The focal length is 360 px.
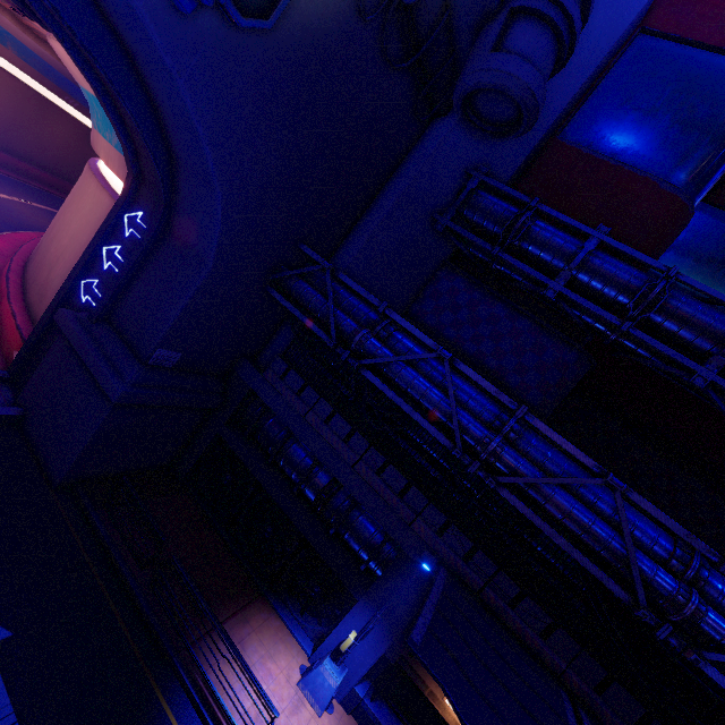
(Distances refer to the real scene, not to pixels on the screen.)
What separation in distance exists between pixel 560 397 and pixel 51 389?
59.8 feet

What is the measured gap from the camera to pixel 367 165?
13.1 m

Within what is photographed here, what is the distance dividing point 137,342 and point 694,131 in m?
21.8

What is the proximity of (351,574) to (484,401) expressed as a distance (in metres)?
7.05

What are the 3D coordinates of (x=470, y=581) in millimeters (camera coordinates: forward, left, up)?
(10539, -3145, -6373)

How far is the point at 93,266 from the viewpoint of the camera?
1288 centimetres

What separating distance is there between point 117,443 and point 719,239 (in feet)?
98.4

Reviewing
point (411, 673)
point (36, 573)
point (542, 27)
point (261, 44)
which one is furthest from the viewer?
point (411, 673)

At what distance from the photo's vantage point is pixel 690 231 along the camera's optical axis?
66.0ft

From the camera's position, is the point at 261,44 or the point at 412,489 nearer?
the point at 261,44

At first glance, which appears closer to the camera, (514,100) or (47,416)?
(514,100)

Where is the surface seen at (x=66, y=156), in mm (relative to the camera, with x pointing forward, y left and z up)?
(38969, 31845, 22103)

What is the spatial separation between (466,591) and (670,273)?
38.1 feet

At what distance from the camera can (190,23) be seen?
7121 millimetres

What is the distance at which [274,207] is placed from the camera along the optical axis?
445 inches

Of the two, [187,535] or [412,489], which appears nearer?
[412,489]

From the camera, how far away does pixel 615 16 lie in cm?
1423

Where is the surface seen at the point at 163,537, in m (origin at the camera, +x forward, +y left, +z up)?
(10.66, 5.84, -5.14)

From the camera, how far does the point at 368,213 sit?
1458cm

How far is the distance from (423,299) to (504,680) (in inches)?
495

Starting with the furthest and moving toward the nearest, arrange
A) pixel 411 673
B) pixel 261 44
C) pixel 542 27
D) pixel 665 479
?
1. pixel 665 479
2. pixel 411 673
3. pixel 542 27
4. pixel 261 44

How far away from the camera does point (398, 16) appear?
9836 mm

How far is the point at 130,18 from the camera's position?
23.0 feet
